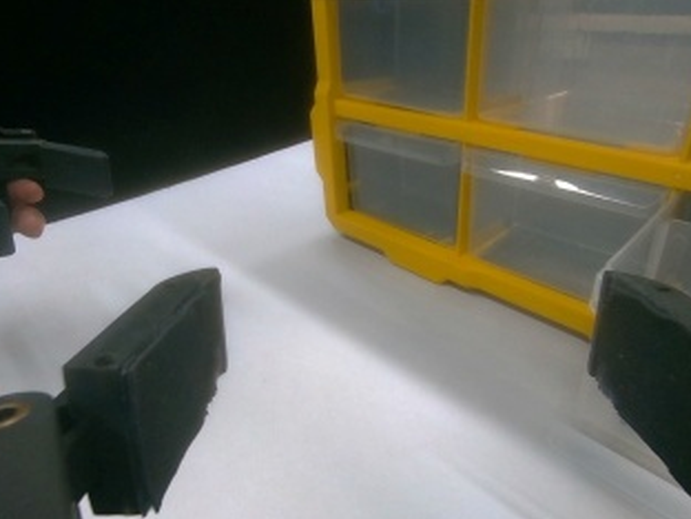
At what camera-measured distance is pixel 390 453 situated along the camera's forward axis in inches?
9.23

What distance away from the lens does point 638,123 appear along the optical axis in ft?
0.76

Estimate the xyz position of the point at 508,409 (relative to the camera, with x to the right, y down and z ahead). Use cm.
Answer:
(8.7, 8.0, 25.3)

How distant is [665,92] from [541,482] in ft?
0.62

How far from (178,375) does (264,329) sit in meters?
0.25

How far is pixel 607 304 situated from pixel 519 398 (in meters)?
0.19

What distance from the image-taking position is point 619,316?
0.09 m

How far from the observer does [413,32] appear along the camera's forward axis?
310 mm

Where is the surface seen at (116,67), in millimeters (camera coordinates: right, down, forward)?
(-236, -198, 504)

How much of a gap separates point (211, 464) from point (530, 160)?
0.770ft

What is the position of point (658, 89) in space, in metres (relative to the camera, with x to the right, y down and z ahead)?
(0.147, -0.080, 0.220)

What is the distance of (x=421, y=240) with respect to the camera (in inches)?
14.49

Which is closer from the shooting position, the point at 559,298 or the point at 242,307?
the point at 559,298

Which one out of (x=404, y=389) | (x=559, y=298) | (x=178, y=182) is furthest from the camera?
(x=178, y=182)

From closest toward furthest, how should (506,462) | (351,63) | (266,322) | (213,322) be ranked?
(213,322) < (506,462) < (266,322) < (351,63)

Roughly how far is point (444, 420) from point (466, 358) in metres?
0.05

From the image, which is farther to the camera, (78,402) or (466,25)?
(466,25)

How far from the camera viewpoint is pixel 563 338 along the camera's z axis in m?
0.30

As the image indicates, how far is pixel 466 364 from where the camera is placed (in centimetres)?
28.3

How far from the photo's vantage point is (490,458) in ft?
0.75

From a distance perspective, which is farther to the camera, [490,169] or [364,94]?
[364,94]

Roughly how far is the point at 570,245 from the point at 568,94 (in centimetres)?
8.7

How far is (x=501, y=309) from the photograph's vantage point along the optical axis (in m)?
0.33
